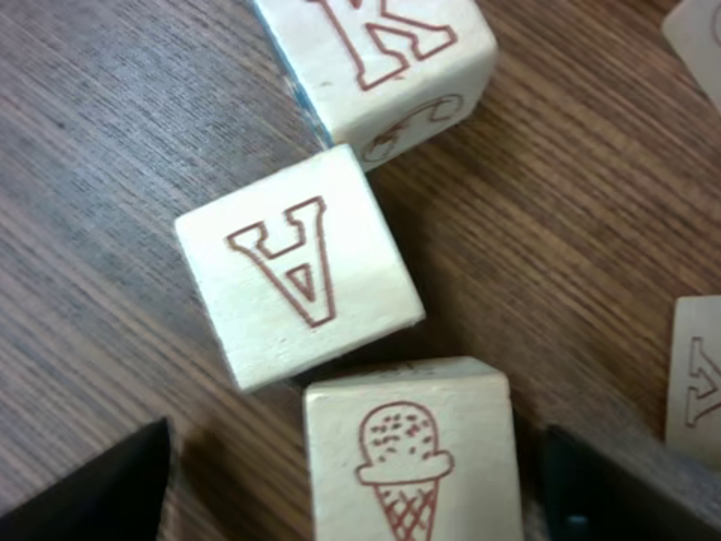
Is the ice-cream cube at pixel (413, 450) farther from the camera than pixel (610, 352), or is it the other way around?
pixel (610, 352)
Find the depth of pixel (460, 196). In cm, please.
10.5
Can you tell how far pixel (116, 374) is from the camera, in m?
0.104
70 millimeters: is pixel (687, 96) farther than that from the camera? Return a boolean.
true
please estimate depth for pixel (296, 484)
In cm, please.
10.1
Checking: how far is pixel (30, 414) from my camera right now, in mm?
104
